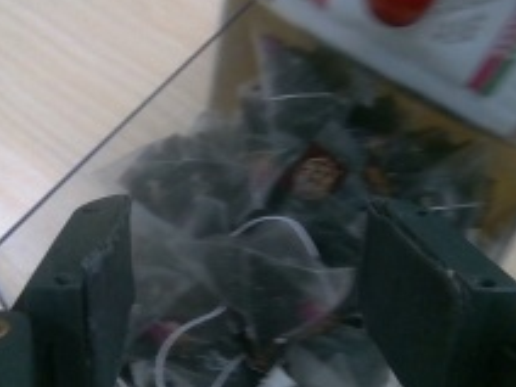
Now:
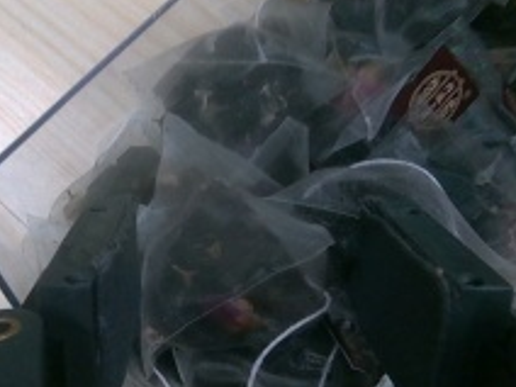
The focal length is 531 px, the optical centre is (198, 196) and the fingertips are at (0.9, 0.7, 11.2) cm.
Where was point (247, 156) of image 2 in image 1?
[183, 226]
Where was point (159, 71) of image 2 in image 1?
[120, 168]
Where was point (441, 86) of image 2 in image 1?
[316, 168]
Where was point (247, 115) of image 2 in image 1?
[183, 197]
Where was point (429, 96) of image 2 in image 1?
[308, 176]
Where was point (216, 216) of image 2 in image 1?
[157, 267]
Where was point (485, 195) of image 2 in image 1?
[352, 243]
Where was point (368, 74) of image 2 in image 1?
[264, 162]
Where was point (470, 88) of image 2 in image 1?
[341, 169]
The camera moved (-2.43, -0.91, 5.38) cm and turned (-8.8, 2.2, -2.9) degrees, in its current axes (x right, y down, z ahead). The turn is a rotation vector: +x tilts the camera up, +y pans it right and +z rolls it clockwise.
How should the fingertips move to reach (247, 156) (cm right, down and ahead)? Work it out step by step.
Same point in image 1: (183, 226)
Lens distortion: small
With the camera's turn undone = (183, 226) rotated by (8.8, -2.2, 2.9) degrees = (163, 143)
Shift in x = 163 - 247 = -84 px
Pixels from centre = 163 - 198 = -35 px
Depth = (focal length * move right - pixels from centre * move ahead) / shift = (531 * (-2.43) - (-35) * 5.38) / (-84) = (-1290.33 - (-188.3)) / (-84) = -1102.03 / (-84) = 13.1 cm
Right of the camera = (x - centre x) * depth / focal length = (247 - 198) * 13.1 / 531 = 1.2 cm
Down from the camera = (y - centre y) * depth / focal length = (156 - 196) * 13.1 / 531 = -1.0 cm
Offset = (right, down, depth) - fingertips = (1.2, -1.0, 13.1) - (0.9, 0.7, 11.2) = (0.3, -1.7, 1.9) cm
Would closing now pinch that exact spot? no
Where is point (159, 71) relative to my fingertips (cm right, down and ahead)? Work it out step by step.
Same point in image 1: (120, 168)
Lens distortion: small
With the camera's turn undone = (120, 168) rotated by (8.8, -2.2, 2.9) degrees = (101, 80)
Shift in x = 101 - 159 = -58 px
Pixels from centre = 101 - 198 = -97 px
Depth = (focal length * move right - pixels from centre * move ahead) / shift = (531 * (-2.43) - (-97) * 5.38) / (-58) = (-1290.33 - (-521.86)) / (-58) = -768.47 / (-58) = 13.2 cm
Right of the camera = (x - centre x) * depth / focal length = (159 - 198) * 13.2 / 531 = -1.0 cm
Down from the camera = (y - centre y) * depth / focal length = (71 - 196) * 13.2 / 531 = -3.1 cm
Offset = (right, down, depth) - fingertips = (-1.0, -3.1, 13.2) - (0.9, 0.7, 11.2) = (-1.9, -3.8, 2.0) cm
Would closing now pinch that exact spot? no
